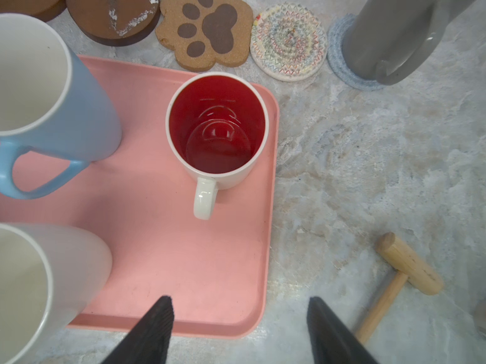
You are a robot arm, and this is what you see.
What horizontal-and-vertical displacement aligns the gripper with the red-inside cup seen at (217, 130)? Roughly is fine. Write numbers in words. Left by three centimetres and up by four centimetres
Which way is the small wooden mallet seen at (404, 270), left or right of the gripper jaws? Right
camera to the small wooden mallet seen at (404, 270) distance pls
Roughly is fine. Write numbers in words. Twenty-four centimetres
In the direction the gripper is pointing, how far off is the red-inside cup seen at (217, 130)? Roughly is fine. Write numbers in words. Eighteen centimetres
